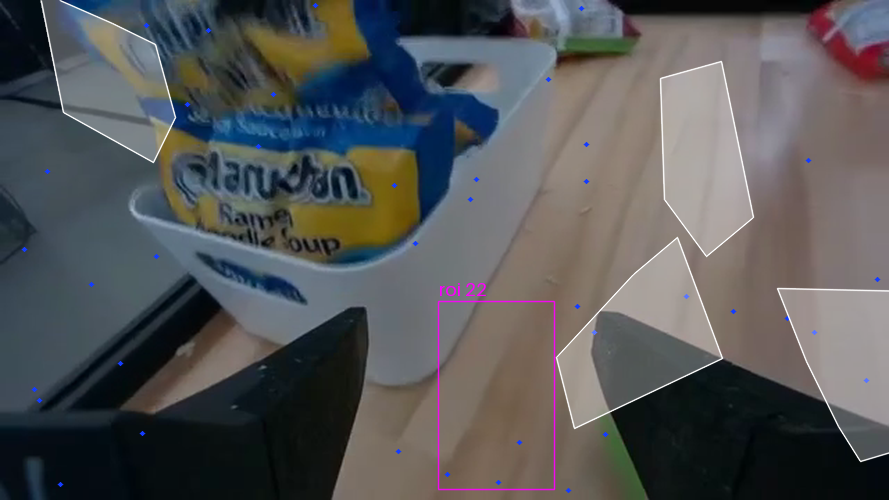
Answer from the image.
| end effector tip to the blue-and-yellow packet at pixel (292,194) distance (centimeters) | 8.3 |
